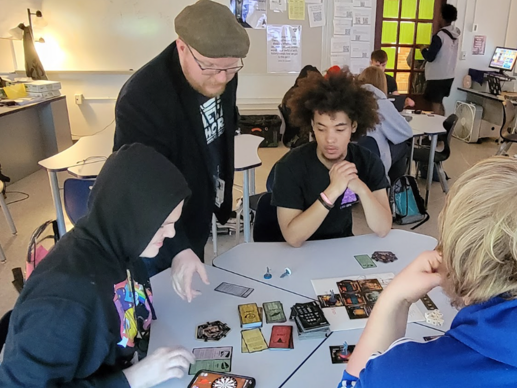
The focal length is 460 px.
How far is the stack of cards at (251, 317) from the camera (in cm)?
128.4
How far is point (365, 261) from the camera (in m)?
1.610
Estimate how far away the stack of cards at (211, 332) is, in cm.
122.7
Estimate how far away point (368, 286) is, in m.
1.455
